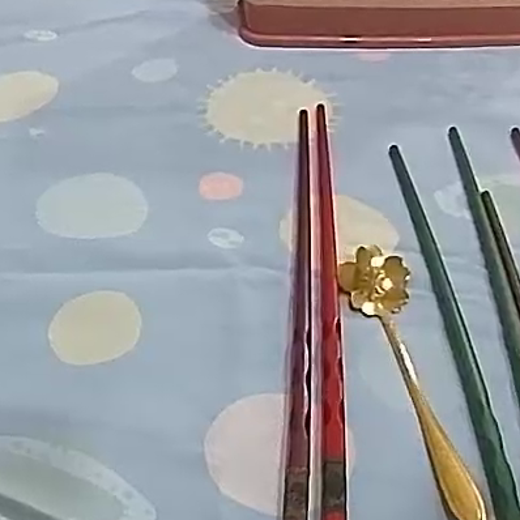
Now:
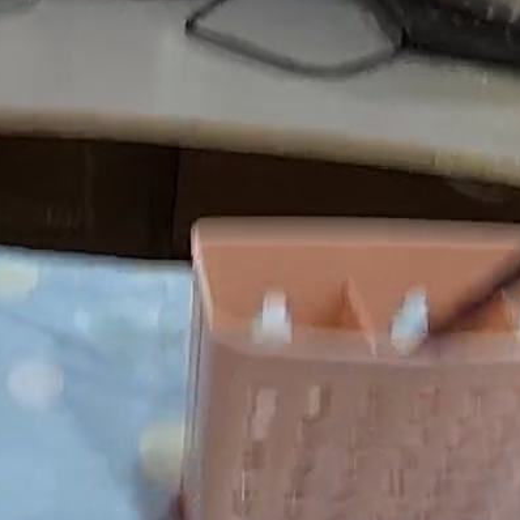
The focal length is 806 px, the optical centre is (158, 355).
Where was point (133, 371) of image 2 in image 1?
out of view
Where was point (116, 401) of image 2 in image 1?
out of view
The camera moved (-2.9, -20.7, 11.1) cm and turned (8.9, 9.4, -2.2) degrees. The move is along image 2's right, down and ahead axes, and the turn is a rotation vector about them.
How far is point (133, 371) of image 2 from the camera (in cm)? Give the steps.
In image 1: out of view, so can't triangulate
Depth by eye: about 43.7 cm
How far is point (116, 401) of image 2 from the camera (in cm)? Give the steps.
In image 1: out of view, so can't triangulate
Depth by eye: about 42.0 cm
